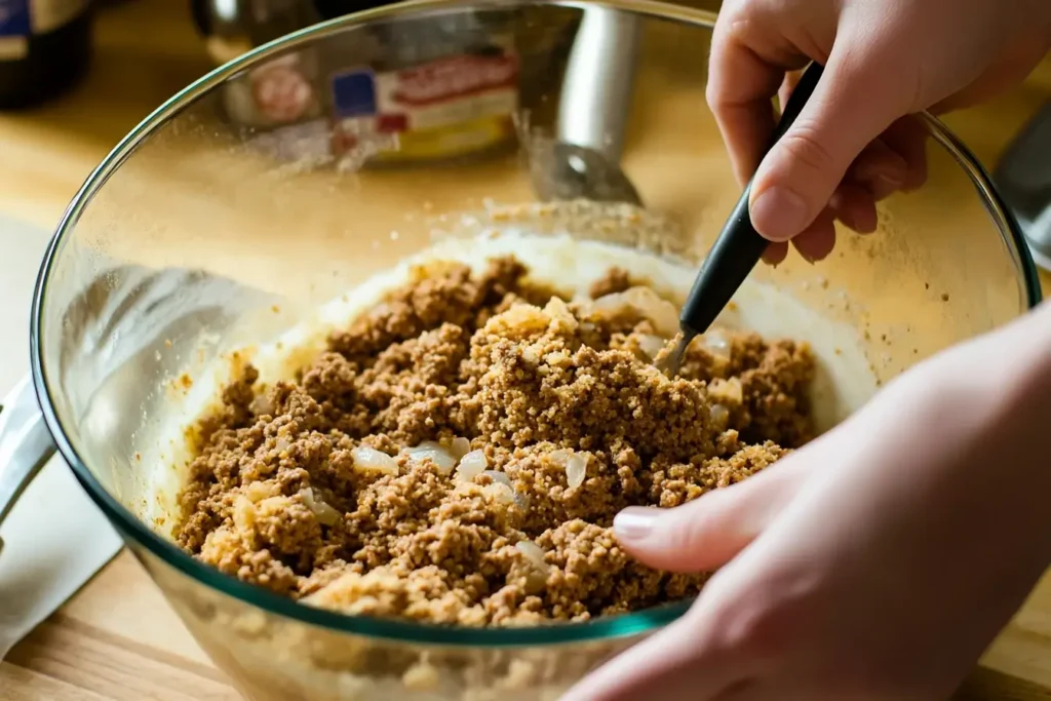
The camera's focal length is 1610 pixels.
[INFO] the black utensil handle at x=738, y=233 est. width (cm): 1.3
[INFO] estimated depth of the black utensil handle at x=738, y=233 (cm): 45.8
